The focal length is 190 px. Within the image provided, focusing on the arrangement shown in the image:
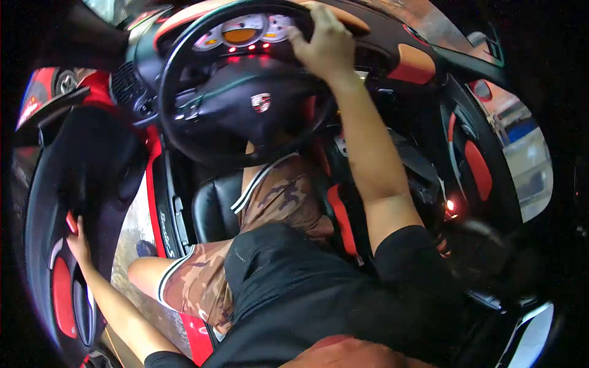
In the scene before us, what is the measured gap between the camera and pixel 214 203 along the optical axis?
0.563 meters

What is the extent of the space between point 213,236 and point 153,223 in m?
0.361

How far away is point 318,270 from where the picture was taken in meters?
0.322

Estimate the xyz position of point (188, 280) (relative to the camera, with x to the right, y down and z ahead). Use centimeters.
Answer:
(-29.6, 24.2, 38.7)

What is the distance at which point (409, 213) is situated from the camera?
0.889 ft

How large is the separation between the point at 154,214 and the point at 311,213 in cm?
66.4

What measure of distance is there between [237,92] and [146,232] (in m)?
1.585

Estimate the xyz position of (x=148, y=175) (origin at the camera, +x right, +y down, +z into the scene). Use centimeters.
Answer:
(-71.6, -5.4, 67.2)

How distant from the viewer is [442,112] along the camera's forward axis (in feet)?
2.564

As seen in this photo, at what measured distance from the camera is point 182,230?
585 millimetres

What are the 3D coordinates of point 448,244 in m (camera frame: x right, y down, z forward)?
(0.619, 0.240, 0.589)

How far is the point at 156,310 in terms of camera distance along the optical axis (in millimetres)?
678

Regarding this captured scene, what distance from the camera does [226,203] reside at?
575mm

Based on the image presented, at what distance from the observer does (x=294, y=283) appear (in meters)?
0.303

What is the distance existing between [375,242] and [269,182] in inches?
12.00

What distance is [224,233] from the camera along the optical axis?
0.565m
